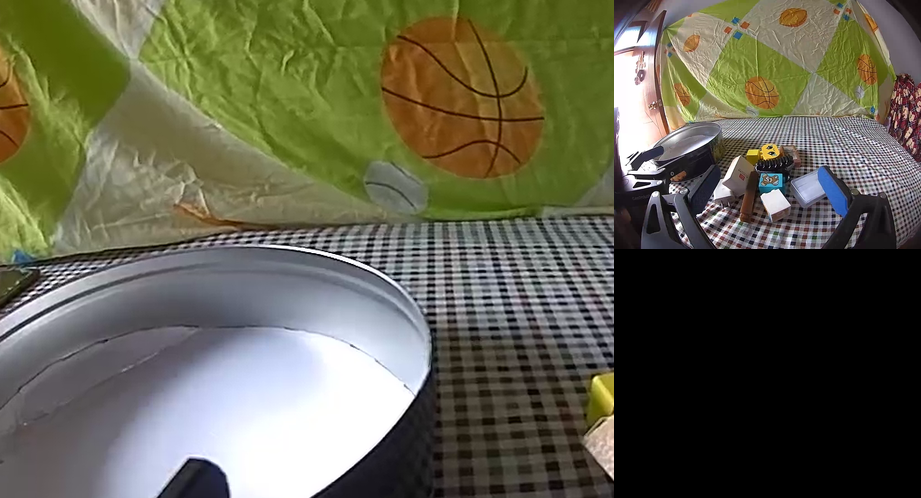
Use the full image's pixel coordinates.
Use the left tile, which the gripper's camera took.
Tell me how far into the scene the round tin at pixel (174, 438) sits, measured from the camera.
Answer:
28.1 centimetres
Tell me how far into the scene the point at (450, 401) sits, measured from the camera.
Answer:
28.4 centimetres
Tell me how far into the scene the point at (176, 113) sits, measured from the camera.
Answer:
53.7 centimetres
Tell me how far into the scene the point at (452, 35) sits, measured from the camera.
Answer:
46.5 centimetres
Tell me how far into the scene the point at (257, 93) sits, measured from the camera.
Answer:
51.1 centimetres
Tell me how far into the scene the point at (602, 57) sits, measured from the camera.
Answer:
45.2 centimetres
